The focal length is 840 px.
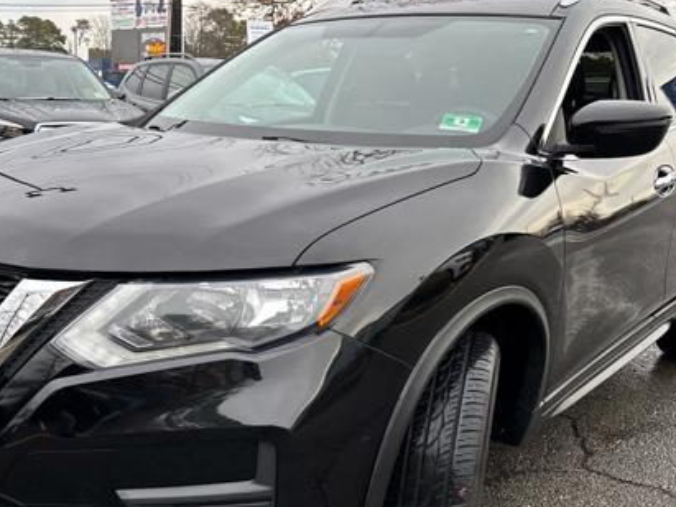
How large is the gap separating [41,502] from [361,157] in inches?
48.4

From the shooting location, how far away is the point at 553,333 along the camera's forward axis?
2.52 m

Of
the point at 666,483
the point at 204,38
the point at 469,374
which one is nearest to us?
the point at 469,374

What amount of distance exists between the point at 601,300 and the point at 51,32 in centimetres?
7811

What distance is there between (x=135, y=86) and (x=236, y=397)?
10.9 meters

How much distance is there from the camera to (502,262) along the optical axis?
2179mm

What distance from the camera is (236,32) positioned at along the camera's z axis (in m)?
40.0

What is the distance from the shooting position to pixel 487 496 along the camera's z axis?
9.85 feet

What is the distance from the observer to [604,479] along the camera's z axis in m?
3.19

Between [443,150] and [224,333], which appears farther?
[443,150]

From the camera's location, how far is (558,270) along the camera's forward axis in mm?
2488

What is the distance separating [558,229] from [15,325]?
1.52 meters

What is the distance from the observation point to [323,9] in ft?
12.5

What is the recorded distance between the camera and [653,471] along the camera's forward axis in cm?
329

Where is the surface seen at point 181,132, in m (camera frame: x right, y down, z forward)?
(-0.54, -0.42, 2.91)

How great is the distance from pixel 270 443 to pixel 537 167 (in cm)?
123

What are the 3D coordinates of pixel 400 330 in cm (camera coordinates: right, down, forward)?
(14, 17, 185)

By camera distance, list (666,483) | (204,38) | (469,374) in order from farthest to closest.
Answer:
(204,38) > (666,483) > (469,374)

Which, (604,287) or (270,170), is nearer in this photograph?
(270,170)

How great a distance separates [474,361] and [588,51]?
1.39 m

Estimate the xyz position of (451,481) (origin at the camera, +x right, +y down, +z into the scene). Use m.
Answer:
(0.27, 0.54, 1.98)

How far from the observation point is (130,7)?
148 feet

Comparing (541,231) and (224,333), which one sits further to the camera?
(541,231)
